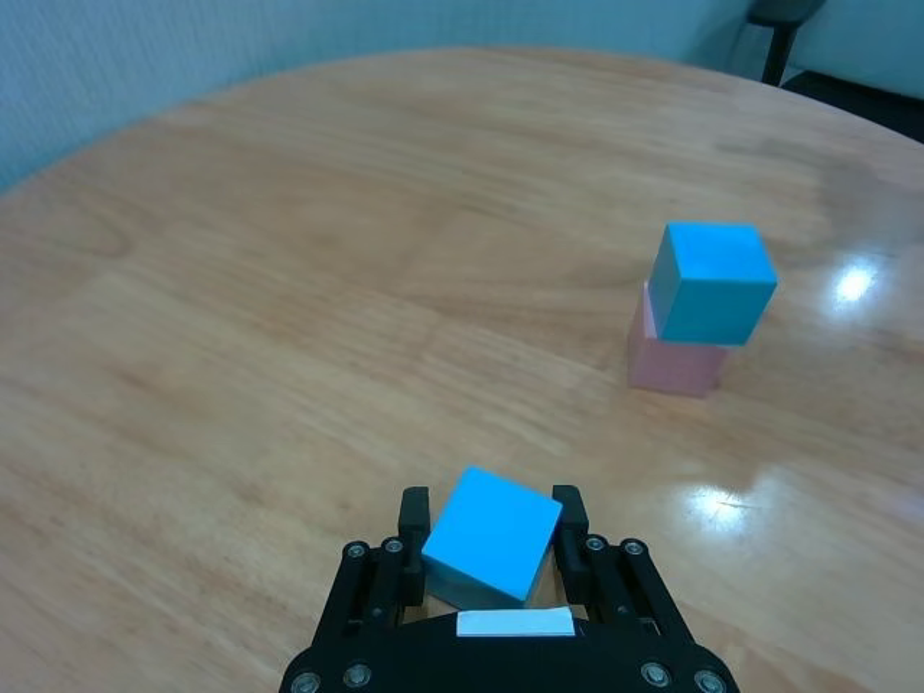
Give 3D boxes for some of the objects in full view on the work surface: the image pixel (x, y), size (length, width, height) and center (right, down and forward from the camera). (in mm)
pink cube: [656, 364], [36, 17, 29], [77, 6, 214] mm

